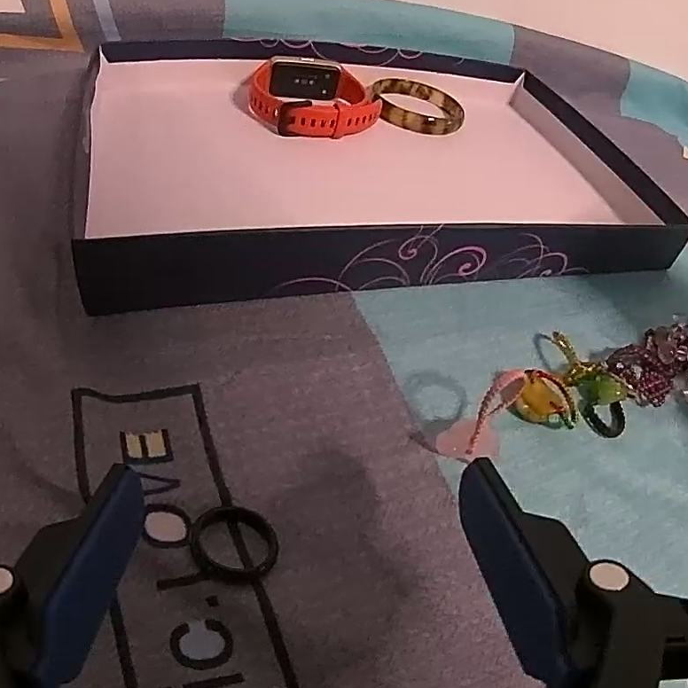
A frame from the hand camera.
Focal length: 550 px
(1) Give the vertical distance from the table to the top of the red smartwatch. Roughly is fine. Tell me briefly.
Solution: Its top is 2cm up.
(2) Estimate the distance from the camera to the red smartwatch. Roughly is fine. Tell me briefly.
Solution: It's roughly 30cm from the lens.
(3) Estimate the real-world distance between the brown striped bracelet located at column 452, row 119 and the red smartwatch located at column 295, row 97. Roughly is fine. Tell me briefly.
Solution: roughly 9cm
